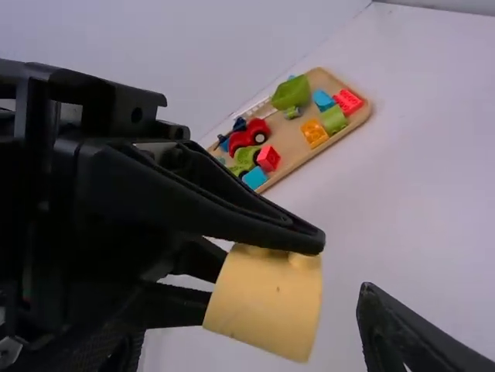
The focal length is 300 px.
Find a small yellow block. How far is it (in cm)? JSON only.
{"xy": [315, 135], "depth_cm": 47.3}
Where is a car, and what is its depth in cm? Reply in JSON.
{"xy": [257, 133], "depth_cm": 59.0}
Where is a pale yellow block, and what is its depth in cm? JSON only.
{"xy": [265, 302], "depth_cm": 9.0}
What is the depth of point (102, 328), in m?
0.068
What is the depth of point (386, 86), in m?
0.480
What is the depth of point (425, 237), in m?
0.291
